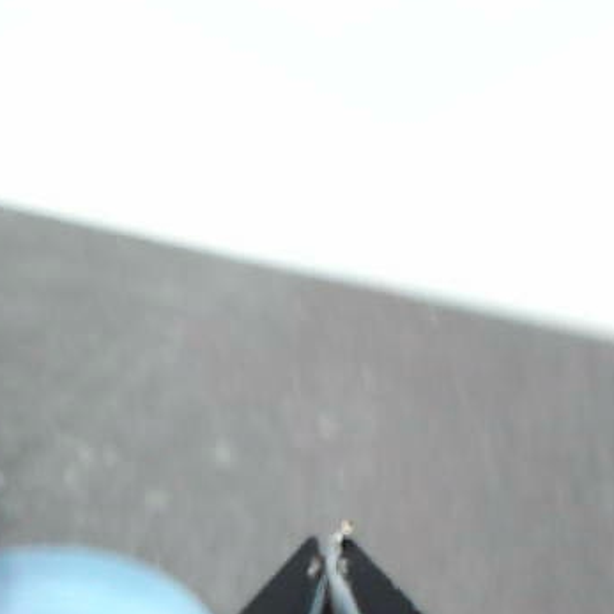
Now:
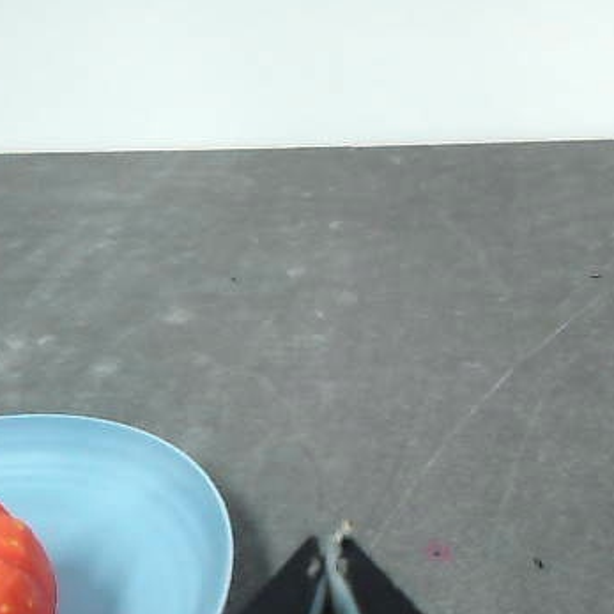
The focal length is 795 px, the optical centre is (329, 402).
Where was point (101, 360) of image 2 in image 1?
[155, 490]
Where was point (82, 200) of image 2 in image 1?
[155, 300]
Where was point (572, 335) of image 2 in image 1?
[546, 551]
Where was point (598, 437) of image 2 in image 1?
out of view
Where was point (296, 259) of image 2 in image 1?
[331, 412]
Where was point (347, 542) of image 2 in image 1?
on the gripper
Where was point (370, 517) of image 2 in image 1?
out of view
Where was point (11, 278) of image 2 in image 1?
[87, 378]
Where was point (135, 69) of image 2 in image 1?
[223, 183]
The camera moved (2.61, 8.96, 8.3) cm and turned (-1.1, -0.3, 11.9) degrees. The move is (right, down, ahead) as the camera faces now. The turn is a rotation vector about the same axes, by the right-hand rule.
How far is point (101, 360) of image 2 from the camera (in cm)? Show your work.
In image 1: (155, 490)
Lens distortion: small
With the camera's turn undone = (155, 490) rotated by (1.1, 0.3, -11.9) degrees = (180, 508)
Shift in y = 508 - 360 = 148 px
Pixels from centre = 508 - 402 = 106 px
Depth = (focal length · move down - pixels from centre · move ahead) / shift = (795 · 8.96 - 106 · 8.3) / 148 = (7123.2 - 879.8) / 148 = 6243.4 / 148 = 42.2 cm
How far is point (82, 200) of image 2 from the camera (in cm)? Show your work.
In image 1: (155, 300)
Lens distortion: small
With the camera's turn undone = (155, 300) rotated by (1.1, 0.3, -11.9) degrees = (140, 322)
Shift in y = 322 - 200 = 122 px
Pixels from centre = 322 - 402 = -80 px
Depth = (focal length · move down - pixels from centre · move ahead) / shift = (795 · 8.96 - (-80) · 8.3) / 122 = (7123.2 - (-664)) / 122 = 7787.2 / 122 = 63.8 cm
